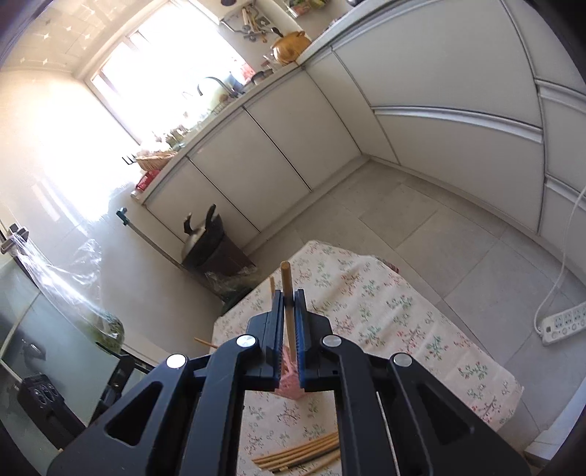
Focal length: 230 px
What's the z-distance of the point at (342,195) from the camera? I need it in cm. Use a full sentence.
The z-distance from the camera to the point at (342,195) is 127 cm.
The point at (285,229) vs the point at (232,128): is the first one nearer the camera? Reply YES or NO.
NO
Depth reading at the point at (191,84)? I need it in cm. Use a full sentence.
The camera sees the point at (191,84) at a depth of 131 cm.
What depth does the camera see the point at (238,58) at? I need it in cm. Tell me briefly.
The scene depth at the point at (238,58) is 126 cm.
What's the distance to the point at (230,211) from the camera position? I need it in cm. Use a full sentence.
From the lens, the point at (230,211) is about 128 cm away.
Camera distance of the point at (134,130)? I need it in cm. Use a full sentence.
The camera is separated from the point at (134,130) by 139 cm.
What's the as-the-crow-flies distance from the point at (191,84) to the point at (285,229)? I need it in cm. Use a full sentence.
The segment joining the point at (191,84) and the point at (285,229) has a length of 137 cm.
